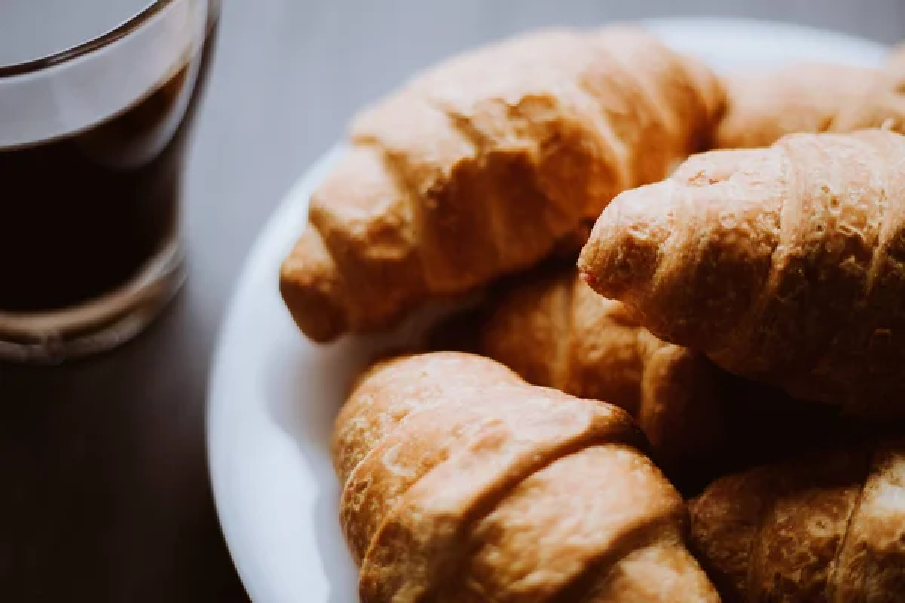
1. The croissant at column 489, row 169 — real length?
Probably 11.5 centimeters.
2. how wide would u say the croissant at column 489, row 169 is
Around 5.4 centimeters across.
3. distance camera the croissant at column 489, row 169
42.9 centimeters.
